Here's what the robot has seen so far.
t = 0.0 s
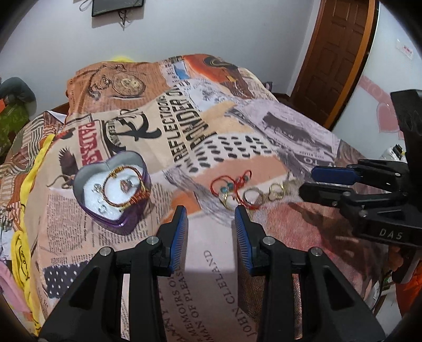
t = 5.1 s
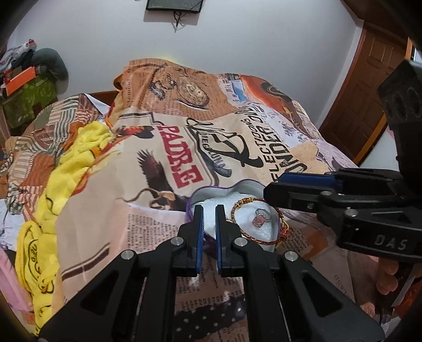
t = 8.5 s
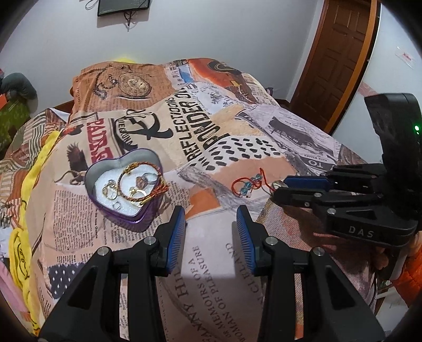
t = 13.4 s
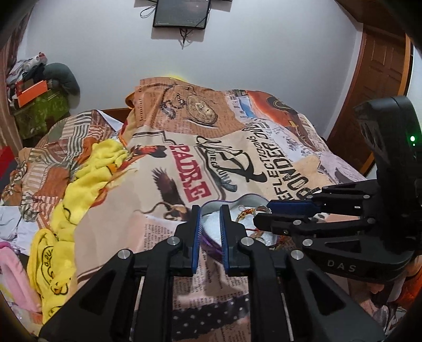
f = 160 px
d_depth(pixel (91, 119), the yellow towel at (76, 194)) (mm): 413
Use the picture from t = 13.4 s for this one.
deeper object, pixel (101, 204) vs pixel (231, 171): pixel (231, 171)
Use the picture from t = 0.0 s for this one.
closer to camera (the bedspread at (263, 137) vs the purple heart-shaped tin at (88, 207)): purple heart-shaped tin
